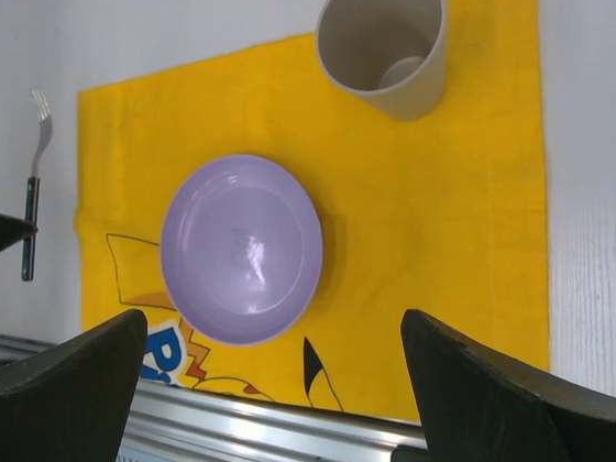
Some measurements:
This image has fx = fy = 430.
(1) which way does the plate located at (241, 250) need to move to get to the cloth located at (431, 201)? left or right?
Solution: right
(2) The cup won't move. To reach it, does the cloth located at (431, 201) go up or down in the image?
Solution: up
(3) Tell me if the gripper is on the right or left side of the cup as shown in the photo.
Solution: left
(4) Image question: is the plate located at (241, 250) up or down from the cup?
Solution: down
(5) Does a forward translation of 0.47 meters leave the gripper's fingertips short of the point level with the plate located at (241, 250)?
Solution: no
